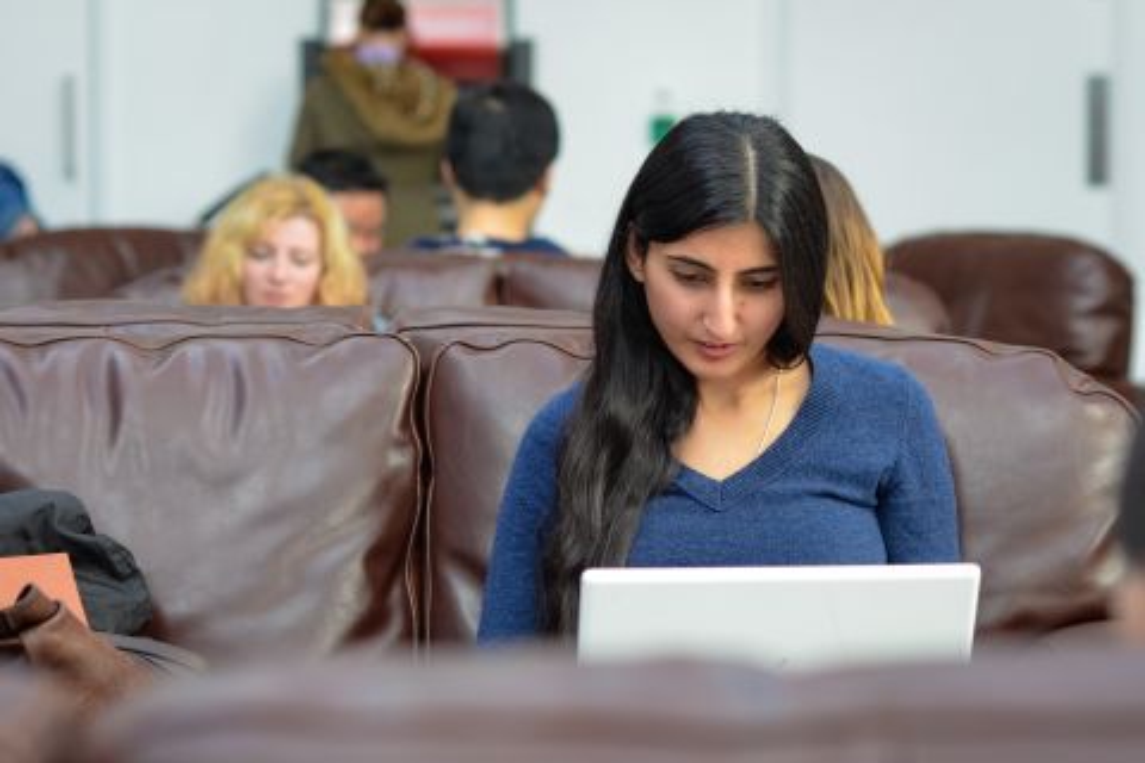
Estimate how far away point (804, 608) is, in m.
2.387
